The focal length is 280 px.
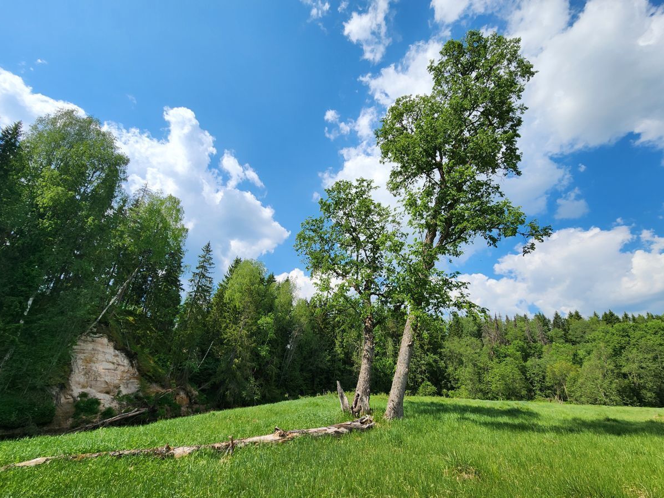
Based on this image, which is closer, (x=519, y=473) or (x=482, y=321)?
(x=519, y=473)

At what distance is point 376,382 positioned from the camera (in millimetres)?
59435

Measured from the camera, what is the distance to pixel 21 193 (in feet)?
79.0

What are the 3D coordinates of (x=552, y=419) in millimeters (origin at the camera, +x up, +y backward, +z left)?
(-8753, -14196, -11338)

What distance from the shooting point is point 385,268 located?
14.2 metres

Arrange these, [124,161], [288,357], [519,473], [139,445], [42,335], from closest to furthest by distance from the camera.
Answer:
[519,473] < [139,445] < [42,335] < [124,161] < [288,357]

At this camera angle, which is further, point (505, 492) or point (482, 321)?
point (482, 321)

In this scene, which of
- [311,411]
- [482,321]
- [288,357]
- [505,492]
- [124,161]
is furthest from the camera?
[288,357]

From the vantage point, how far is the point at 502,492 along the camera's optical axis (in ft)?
14.4

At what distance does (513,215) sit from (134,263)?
4313 cm

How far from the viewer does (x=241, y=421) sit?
12809 mm

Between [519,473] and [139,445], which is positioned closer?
[519,473]

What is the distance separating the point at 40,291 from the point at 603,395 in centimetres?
9501

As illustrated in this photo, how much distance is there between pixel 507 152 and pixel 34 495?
19012 millimetres

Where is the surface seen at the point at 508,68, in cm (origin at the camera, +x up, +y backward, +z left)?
(910, -1402, -894)

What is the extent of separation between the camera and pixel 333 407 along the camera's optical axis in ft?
54.8

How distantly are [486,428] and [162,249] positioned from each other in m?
38.9

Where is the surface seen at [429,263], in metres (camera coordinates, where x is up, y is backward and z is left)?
(-0.69, -12.81, -4.53)

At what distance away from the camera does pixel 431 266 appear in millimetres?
12898

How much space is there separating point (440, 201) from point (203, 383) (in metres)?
45.6

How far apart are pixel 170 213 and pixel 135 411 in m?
24.0

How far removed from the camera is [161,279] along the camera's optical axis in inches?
1712

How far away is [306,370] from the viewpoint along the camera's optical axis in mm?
58268
